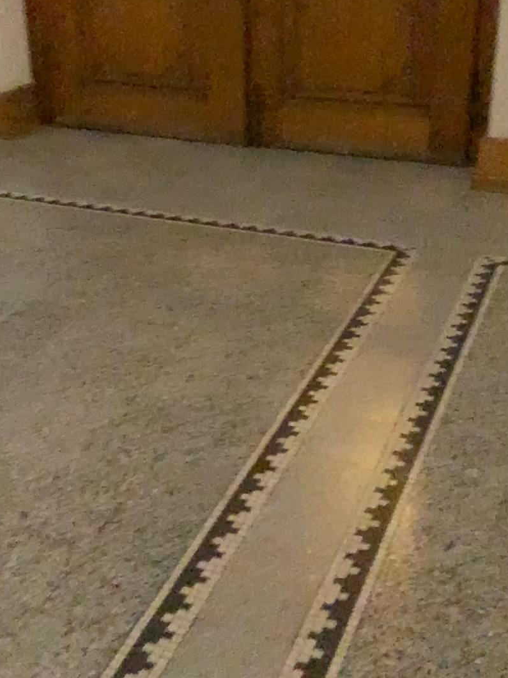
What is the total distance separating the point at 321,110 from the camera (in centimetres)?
460

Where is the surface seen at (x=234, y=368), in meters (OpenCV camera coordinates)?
(-0.05, 0.08, 2.89)

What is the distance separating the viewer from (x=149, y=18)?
471 centimetres

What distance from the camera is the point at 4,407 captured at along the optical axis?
107 inches

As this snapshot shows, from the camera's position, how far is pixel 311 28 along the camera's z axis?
4.45 m

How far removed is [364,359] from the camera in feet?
9.66

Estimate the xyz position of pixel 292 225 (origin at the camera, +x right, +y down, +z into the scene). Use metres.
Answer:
(0.15, -0.44, 3.88)

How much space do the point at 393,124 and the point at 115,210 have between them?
136 cm

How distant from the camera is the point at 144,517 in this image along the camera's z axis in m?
2.30

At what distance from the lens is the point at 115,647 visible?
1955 mm

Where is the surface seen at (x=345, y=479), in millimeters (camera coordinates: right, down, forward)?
(215, 328, 2429)

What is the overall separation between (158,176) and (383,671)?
2893 mm

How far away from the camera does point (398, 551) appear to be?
2.21 m

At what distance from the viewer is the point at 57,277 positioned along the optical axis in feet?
11.3
